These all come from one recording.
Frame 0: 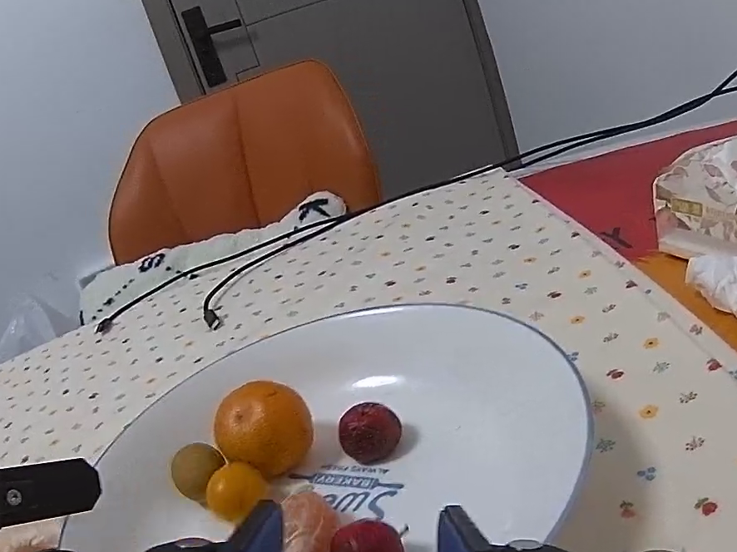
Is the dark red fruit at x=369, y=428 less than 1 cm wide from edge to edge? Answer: no
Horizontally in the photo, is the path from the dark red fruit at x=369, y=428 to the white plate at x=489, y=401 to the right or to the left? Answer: right
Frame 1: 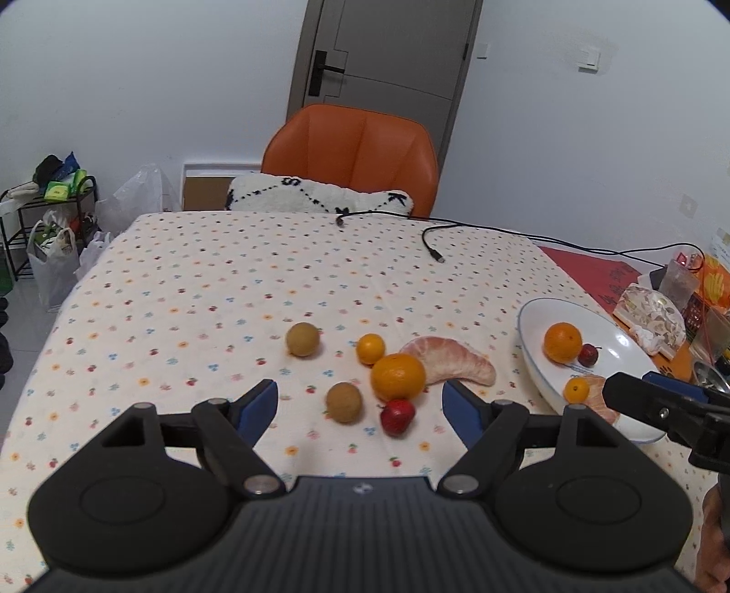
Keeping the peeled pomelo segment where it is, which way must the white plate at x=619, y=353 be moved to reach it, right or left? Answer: left
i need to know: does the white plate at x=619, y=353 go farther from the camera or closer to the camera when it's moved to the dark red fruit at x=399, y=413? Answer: closer
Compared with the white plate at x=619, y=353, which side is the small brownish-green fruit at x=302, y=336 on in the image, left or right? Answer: left
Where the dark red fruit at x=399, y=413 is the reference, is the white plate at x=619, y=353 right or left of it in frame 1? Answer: right
